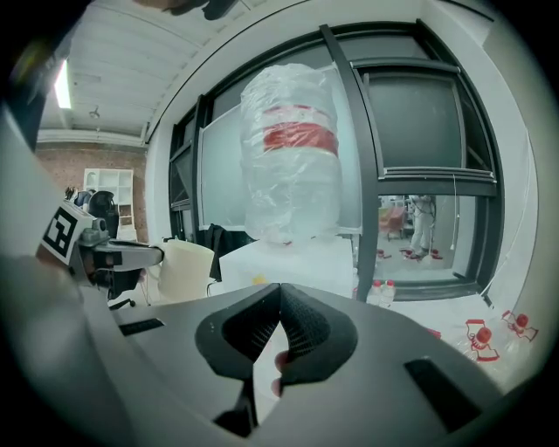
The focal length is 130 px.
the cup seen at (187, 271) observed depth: 17 cm.
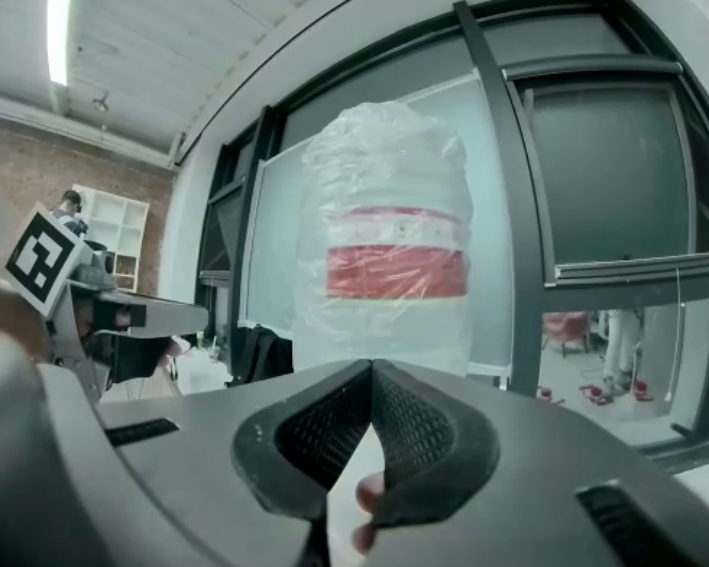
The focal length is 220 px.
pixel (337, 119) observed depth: 25 cm.
